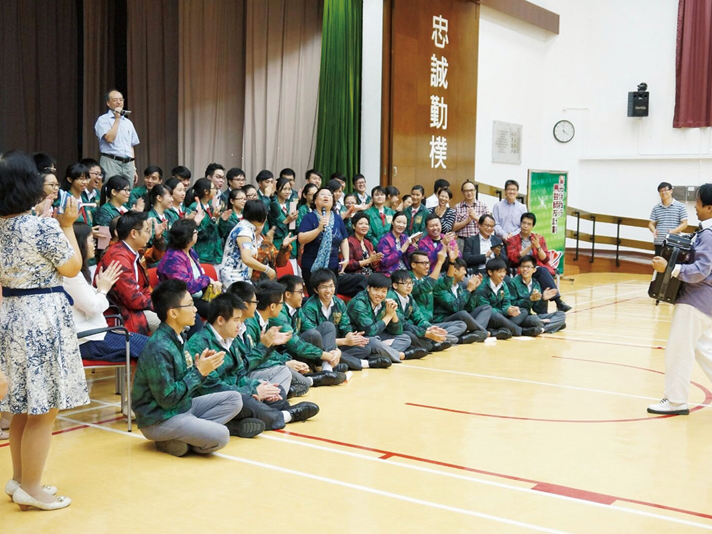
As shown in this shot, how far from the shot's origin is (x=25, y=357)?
119 inches

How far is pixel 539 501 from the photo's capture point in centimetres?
346

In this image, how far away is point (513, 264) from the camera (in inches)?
356

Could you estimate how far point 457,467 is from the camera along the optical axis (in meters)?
3.92

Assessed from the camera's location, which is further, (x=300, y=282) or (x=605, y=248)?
(x=605, y=248)

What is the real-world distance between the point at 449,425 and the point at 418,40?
7.70 meters

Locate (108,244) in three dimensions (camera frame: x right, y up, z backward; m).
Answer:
(-1.96, 0.17, -6.17)

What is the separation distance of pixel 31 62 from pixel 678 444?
8564 millimetres

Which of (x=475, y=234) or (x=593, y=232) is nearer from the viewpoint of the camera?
(x=475, y=234)

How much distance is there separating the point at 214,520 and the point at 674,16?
1459 cm

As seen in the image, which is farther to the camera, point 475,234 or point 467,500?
point 475,234

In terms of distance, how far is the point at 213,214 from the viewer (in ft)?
23.9

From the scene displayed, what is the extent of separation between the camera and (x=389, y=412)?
4964 millimetres

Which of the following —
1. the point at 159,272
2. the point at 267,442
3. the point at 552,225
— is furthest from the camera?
the point at 552,225

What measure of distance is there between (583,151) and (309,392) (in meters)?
11.9

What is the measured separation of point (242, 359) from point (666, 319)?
20.8ft

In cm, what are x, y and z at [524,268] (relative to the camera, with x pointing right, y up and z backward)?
(179, -1, -828)

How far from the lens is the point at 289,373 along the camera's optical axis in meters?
5.18

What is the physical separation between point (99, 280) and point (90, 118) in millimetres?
6193

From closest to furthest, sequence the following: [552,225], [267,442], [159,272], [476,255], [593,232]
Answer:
[267,442] → [159,272] → [476,255] → [552,225] → [593,232]

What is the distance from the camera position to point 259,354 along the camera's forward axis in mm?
4984

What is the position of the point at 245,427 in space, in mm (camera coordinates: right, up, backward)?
(-618, -899, -4363)

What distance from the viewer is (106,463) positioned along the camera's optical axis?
12.7ft
